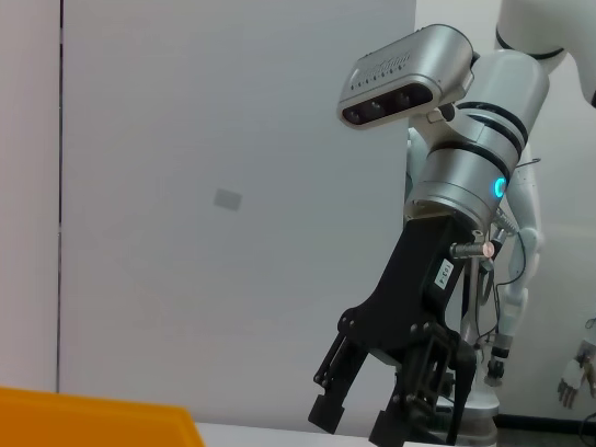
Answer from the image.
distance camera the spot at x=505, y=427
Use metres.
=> 2.765 m
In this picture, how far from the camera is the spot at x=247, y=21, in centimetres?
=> 74.0 cm
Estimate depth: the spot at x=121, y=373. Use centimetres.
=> 78.6 cm
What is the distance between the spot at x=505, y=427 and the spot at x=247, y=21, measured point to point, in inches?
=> 97.1 in
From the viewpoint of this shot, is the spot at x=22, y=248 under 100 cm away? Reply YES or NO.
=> YES
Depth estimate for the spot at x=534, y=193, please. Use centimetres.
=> 224.4 cm
